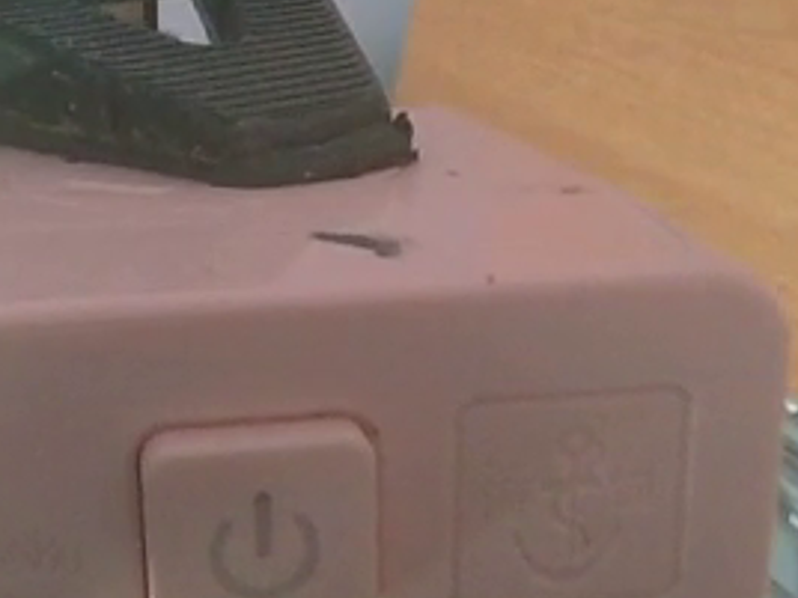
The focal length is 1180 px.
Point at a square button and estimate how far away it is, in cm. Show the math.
Location: (257, 513)
Endpoints: (147, 544), (376, 531)
Apparent size = √((376 − 147)² + (544 − 531)²) = 229 px
Actual size ≈ 1.2 cm
Depth = focal length × actual size ÷ apparent size = 1180 × 1.2 ÷ 229 = 6.2 cm
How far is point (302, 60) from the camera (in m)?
0.100
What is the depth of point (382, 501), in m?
0.064
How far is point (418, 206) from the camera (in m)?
0.078
